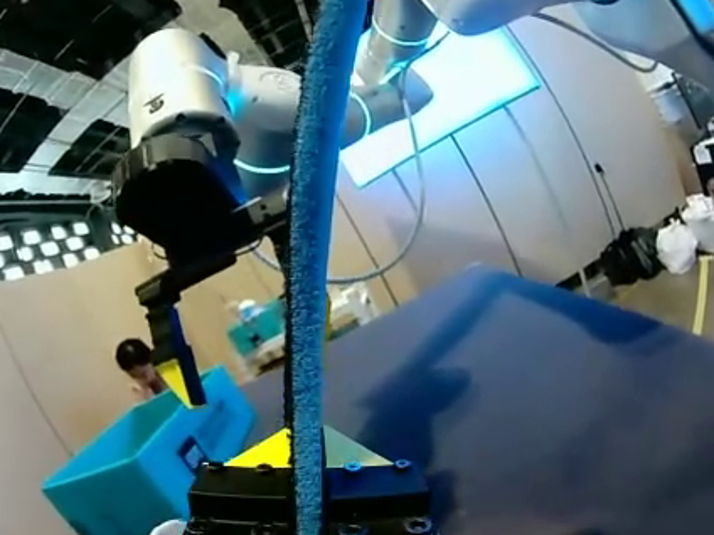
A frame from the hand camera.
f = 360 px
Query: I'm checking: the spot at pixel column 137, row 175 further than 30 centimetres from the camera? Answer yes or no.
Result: No.
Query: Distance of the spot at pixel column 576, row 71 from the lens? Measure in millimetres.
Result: Looks like 1783 millimetres.
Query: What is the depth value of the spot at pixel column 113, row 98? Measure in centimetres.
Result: Somewhere near 438.2 centimetres.
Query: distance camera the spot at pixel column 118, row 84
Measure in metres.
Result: Roughly 4.258 metres from the viewpoint.
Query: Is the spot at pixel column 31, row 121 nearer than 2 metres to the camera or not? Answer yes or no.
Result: No.
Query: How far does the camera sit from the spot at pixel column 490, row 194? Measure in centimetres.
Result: About 203.9 centimetres.
